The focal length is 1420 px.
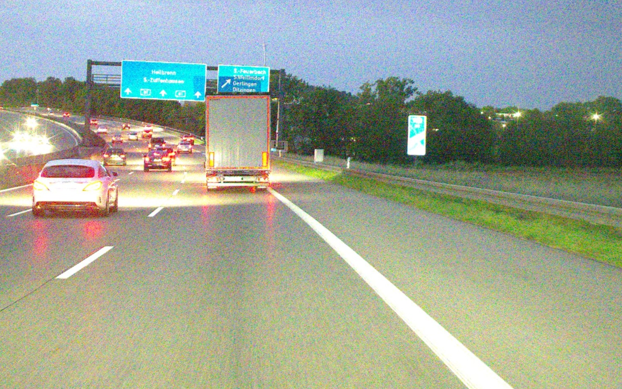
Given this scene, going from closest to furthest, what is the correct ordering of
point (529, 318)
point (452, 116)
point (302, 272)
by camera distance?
point (529, 318), point (302, 272), point (452, 116)

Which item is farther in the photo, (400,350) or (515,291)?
(515,291)

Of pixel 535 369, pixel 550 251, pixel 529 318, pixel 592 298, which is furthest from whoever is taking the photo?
pixel 550 251

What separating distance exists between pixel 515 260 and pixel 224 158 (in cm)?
3350

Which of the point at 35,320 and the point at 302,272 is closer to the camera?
the point at 35,320

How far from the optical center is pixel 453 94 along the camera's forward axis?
5518 centimetres

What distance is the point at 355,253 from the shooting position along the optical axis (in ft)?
73.8

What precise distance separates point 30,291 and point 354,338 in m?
5.22

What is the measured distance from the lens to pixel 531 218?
3123cm

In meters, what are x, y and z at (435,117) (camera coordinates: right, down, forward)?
(4.83, -2.97, 55.18)

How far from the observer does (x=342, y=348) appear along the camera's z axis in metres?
11.6

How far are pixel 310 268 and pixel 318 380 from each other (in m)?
9.54

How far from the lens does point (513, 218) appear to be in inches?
1184

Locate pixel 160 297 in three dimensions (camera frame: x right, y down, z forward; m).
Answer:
(-1.64, 1.11, 15.48)

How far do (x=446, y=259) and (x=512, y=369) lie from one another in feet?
35.8

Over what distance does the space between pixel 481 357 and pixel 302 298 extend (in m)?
4.71

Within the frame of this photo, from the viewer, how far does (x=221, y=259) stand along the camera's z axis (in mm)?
20984

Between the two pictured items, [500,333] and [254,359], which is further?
[500,333]

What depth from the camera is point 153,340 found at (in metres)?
11.8

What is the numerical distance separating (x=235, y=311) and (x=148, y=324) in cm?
134

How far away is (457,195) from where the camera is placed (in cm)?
4305

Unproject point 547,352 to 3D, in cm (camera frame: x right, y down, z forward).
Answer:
(187, 124, 1133)

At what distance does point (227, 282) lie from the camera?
57.4 feet
